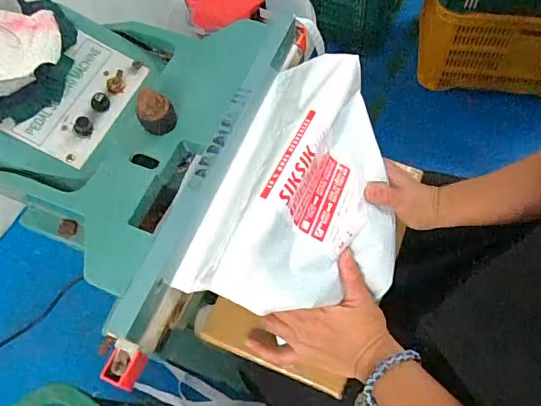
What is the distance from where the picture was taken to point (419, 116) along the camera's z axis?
1.344 m

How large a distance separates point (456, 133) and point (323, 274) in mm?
1083

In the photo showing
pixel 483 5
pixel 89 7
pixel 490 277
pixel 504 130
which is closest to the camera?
pixel 490 277

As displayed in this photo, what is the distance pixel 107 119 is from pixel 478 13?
0.963 m

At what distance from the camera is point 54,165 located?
0.438 metres

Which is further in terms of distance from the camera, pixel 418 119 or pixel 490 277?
pixel 418 119

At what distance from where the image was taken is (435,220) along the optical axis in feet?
1.607

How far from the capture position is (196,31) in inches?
27.79

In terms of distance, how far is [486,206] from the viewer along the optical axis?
1.542 feet

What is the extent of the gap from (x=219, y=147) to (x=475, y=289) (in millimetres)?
284

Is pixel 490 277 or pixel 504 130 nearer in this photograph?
pixel 490 277

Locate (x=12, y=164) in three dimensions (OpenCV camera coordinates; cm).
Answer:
(-23.6, -3.8, 43.3)

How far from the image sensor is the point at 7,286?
45.19 inches

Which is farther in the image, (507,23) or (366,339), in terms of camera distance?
(507,23)

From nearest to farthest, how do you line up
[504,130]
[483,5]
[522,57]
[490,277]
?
[490,277] < [483,5] < [522,57] < [504,130]

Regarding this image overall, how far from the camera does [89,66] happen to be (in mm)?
470

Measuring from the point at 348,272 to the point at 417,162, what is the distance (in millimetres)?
1016

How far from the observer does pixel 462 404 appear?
40.0 centimetres

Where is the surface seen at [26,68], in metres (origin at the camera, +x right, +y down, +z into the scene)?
(-0.227, -0.128, 0.428)

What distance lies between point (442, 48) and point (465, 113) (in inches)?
9.42

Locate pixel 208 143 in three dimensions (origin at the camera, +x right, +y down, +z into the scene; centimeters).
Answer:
(-5.7, -5.7, 42.6)

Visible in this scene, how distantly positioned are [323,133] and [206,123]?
0.375ft

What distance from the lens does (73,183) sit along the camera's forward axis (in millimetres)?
442
